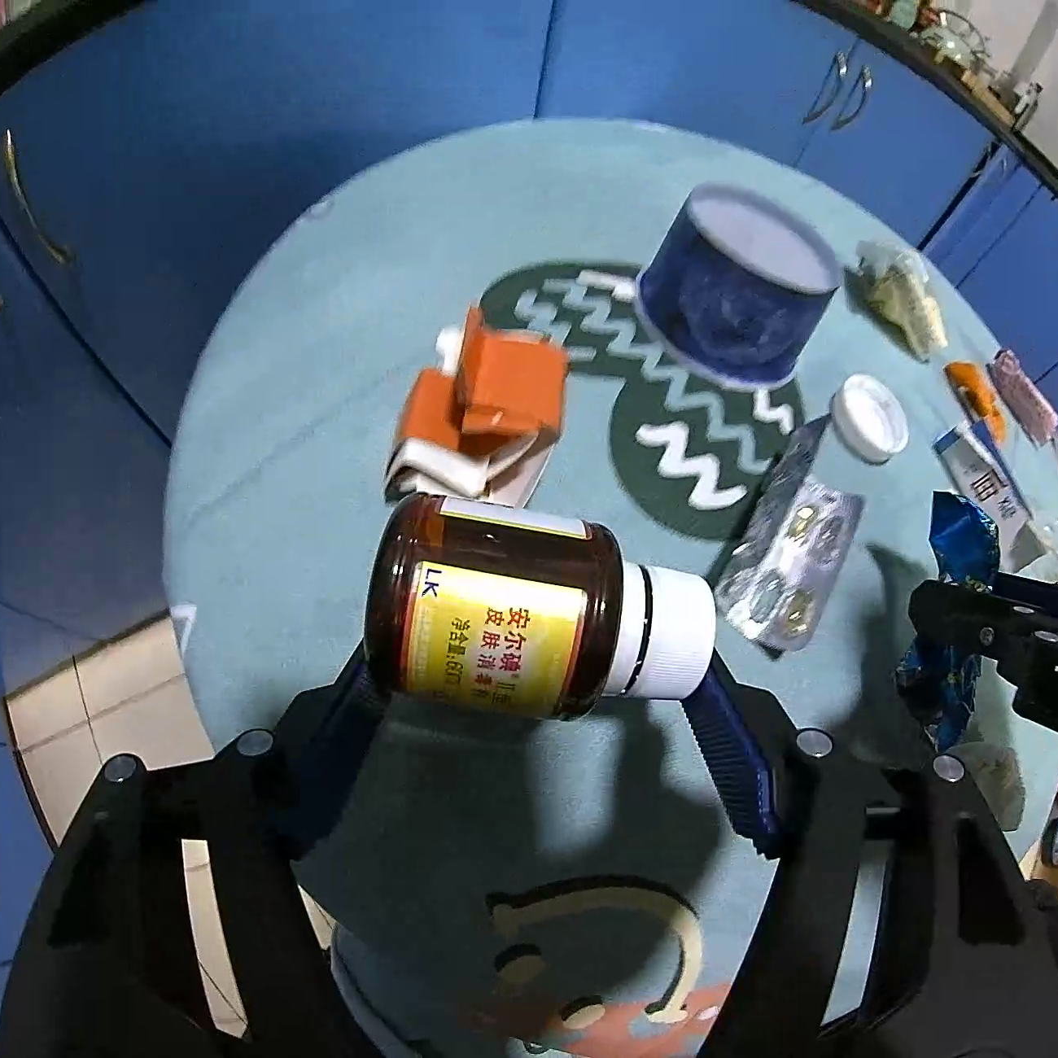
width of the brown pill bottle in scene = 40 mm
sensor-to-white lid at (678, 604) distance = 96 mm
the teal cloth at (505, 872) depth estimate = 118 mm
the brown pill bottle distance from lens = 87 mm
